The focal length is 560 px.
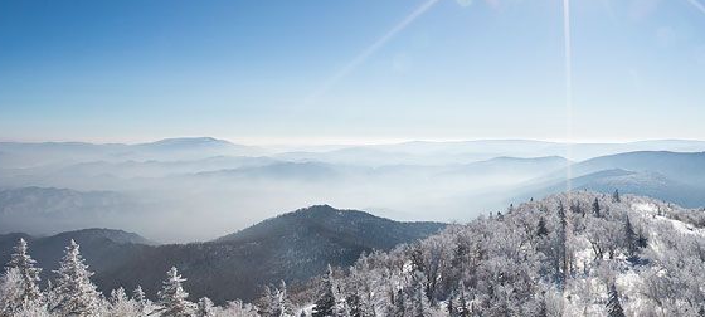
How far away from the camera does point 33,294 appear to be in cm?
6711

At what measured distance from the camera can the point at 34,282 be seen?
69.1 meters

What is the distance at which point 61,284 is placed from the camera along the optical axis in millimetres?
61532

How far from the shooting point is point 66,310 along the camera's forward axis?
193ft

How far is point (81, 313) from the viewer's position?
5850cm

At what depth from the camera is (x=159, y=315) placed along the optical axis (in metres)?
52.4

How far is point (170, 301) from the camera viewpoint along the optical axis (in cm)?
4830

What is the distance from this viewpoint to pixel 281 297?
80153 mm
